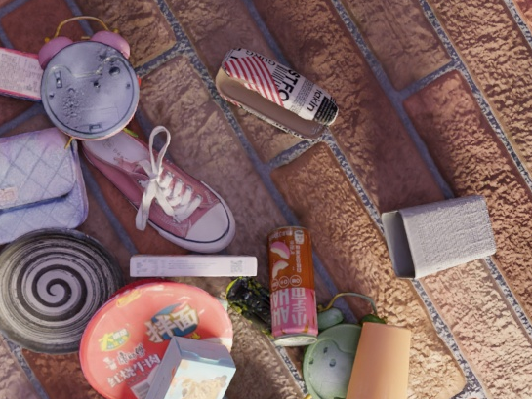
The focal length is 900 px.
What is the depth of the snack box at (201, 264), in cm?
114.3
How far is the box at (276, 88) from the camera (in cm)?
116.5
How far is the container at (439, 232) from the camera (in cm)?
115.4
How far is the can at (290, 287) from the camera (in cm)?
114.2
